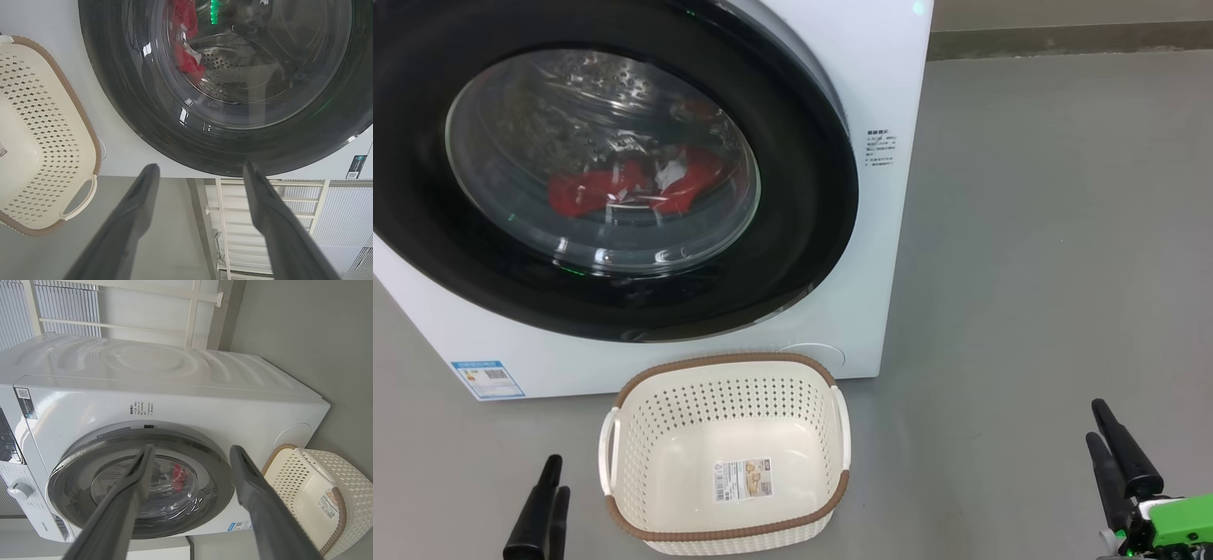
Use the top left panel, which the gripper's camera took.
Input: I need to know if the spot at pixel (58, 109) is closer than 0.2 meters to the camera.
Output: No.
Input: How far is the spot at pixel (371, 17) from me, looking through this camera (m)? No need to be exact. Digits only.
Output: 0.25
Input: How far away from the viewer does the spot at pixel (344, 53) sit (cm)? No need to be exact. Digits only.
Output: 29
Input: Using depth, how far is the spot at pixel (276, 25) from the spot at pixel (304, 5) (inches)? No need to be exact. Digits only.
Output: 2
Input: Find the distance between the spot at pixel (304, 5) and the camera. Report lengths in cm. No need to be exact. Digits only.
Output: 30
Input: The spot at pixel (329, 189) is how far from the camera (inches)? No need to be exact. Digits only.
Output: 64
